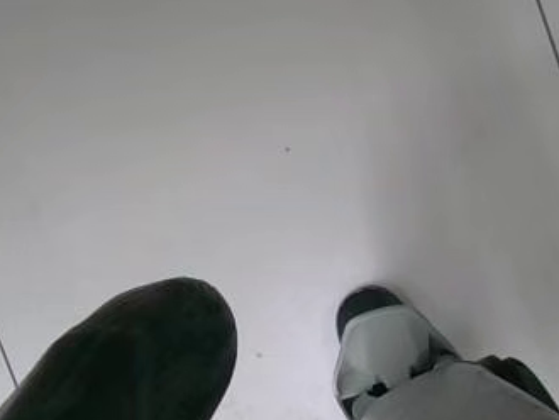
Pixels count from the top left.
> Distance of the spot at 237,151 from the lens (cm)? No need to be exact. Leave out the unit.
64
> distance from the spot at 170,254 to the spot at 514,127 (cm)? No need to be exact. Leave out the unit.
33
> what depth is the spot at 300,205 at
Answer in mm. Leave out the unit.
626
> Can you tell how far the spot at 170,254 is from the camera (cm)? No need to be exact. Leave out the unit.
64
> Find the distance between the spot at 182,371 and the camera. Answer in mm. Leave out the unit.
89
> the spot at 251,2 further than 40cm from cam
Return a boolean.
true
